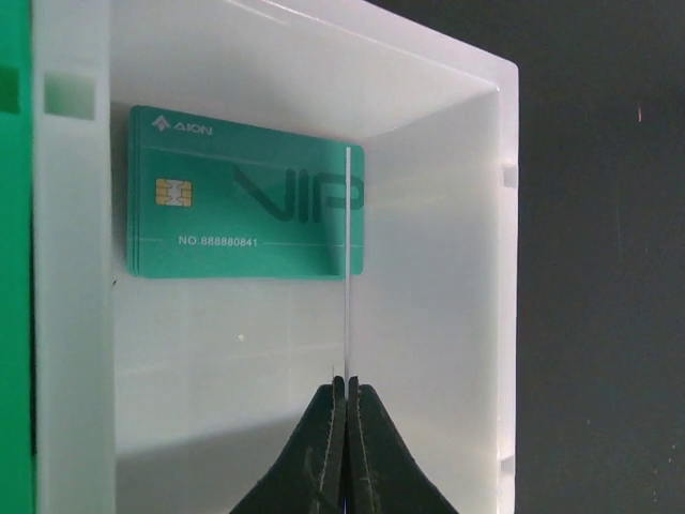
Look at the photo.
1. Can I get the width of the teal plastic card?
Approximately 5.3 cm
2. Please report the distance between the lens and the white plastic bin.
Approximately 14.6 cm
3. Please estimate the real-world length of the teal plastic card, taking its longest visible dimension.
Approximately 8.8 cm
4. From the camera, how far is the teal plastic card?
Approximately 14.5 cm
